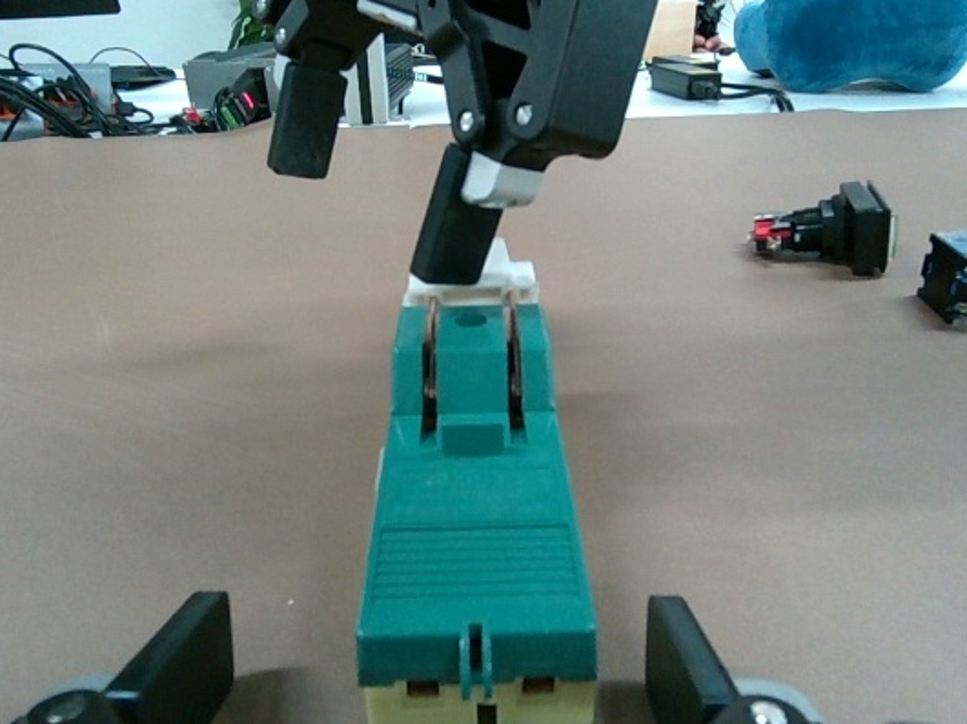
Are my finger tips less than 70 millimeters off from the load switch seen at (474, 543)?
yep
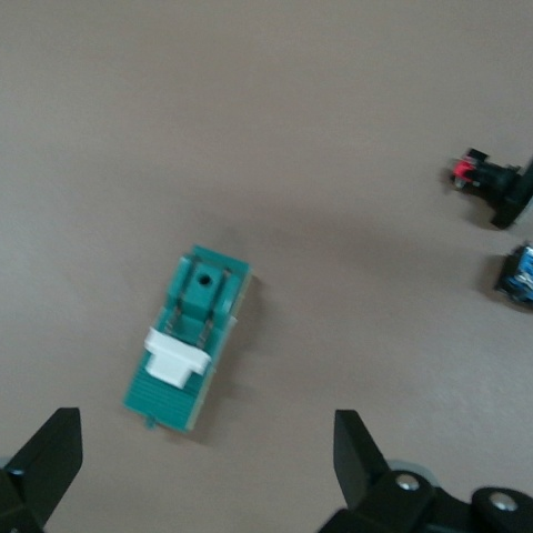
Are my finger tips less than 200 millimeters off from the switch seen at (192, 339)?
yep
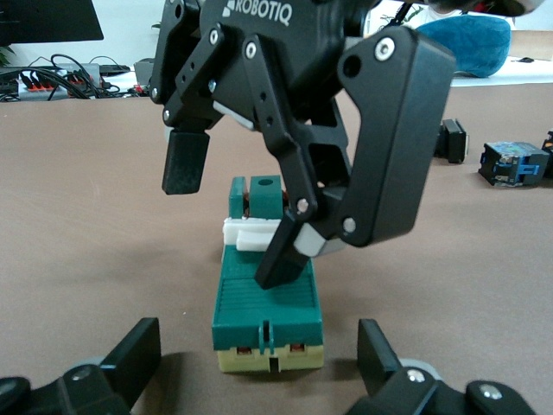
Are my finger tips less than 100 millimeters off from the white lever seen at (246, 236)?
yep
